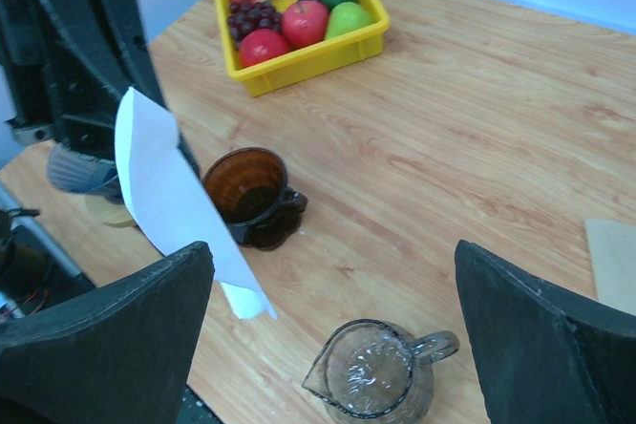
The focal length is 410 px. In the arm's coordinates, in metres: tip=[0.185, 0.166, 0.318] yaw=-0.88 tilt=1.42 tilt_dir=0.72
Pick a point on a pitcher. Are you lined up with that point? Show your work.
Pitcher: at (370, 375)
Spot straight below the gripper: (376, 358)
Gap right in the picture ≈ -0.005 m
Gap up in the picture ≈ -0.013 m
Picture right, in the arm's axes = (cos(yaw), sin(yaw)) = (cos(-0.88), sin(-0.88)) = (0.637, -0.771)
Picture up, in the arm's axes = (-sin(yaw), cos(yaw)) = (0.771, 0.637)
Move = gap right × picture right + gap up × picture up = -0.005 × (0.637, -0.771) + (-0.013) × (0.771, 0.637) = (-0.013, -0.004) m
New position = tip + move = (0.185, 0.166) + (-0.013, -0.004) = (0.172, 0.162) m
Distance to move = √((-0.013)² + (-0.004)²) = 0.014 m
Lined up (within 0.02 m)? 0.014 < 0.02, so yes
